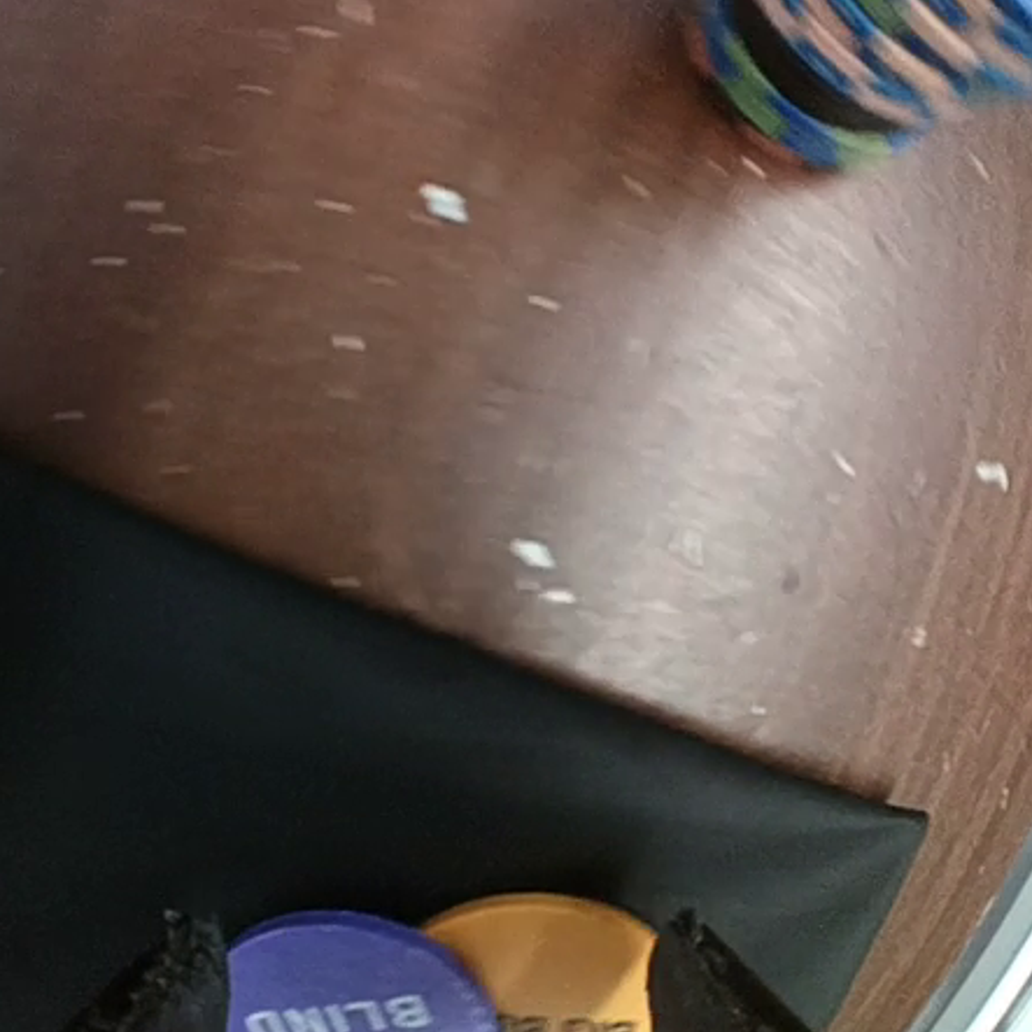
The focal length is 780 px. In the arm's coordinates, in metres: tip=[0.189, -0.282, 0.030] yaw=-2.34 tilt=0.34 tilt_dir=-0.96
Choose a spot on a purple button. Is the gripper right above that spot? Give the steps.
Purple button: pixel (352, 1005)
Going straight down, the gripper lands at: (432, 921)
Error right in the image ≈ -0.012 m
Error up in the image ≈ -0.015 m
Image right, in the arm's axes = (cos(yaw), sin(yaw)) = (cos(-2.34), sin(-2.34)) = (-0.696, -0.718)
Image up, in the arm's axes = (-sin(yaw), cos(yaw)) = (0.718, -0.696)
Move = error right * image right + error up * image up = -0.012 * (-0.696, -0.718) + (-0.015) * (0.718, -0.696) = (-0.002, 0.019) m
New position = tip + move = (0.189, -0.282) + (-0.002, 0.019) = (0.187, -0.263) m
Distance to move = sqrt((-0.002)^2 + 0.019^2) = 0.019 m
Lined up (within 0.02 m)? 0.019 < 0.02, so yes
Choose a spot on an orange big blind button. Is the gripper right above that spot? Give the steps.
Orange big blind button: pixel (560, 963)
Going straight down, the gripper lands at: (432, 921)
Error right in the image ≈ 0.019 m
Error up in the image ≈ -0.008 m
Image right, in the arm's axes = (cos(yaw), sin(yaw)) = (cos(-2.34), sin(-2.34)) = (-0.696, -0.718)
Image up, in the arm's axes = (-sin(yaw), cos(yaw)) = (0.718, -0.696)
Move = error right * image right + error up * image up = 0.019 * (-0.696, -0.718) + (-0.008) * (0.718, -0.696) = (-0.019, -0.008) m
New position = tip + move = (0.189, -0.282) + (-0.019, -0.008) = (0.170, -0.290) m
Distance to move = sqrt((-0.019)^2 + (-0.008)^2) = 0.021 m
Lined up (within 0.02 m)? 0.021 >= 0.02, so no
